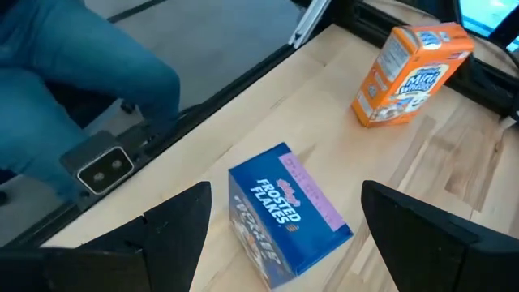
pre-approach end effector alignment for the orange box at [426, 51] (metres; use signs: + is right and down): +0.14, -0.05
TCP correction for the blue box at [290, 228] (metres; use signs: + is right and down): +0.00, +0.04
tool tip to the orange box at [426, 51] along axis (metres): 0.17
the blue box at [290, 228] ahead of fingertips along the gripper's pointing direction (metres): 0.02
